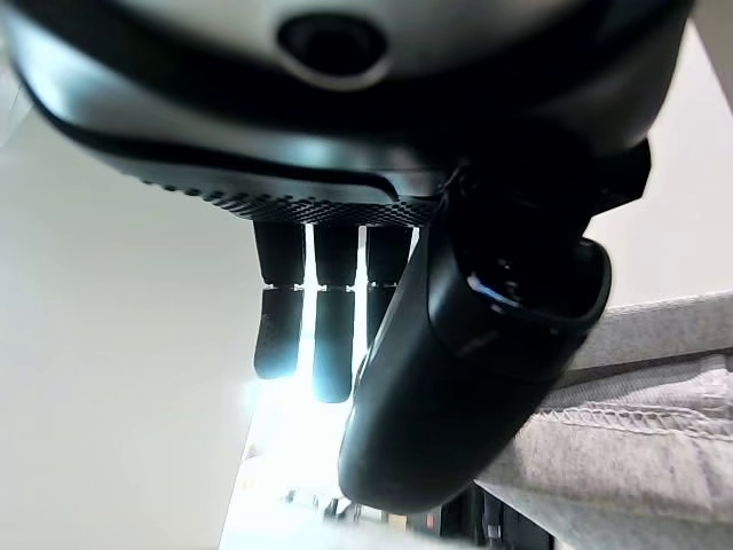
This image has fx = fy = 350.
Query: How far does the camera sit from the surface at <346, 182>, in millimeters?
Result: 66
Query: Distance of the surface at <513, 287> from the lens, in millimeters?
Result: 66
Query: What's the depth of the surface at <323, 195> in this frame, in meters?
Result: 0.073
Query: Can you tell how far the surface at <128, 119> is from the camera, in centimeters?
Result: 5.4
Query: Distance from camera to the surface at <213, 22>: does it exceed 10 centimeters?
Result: No
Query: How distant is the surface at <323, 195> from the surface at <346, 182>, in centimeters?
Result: 0.9
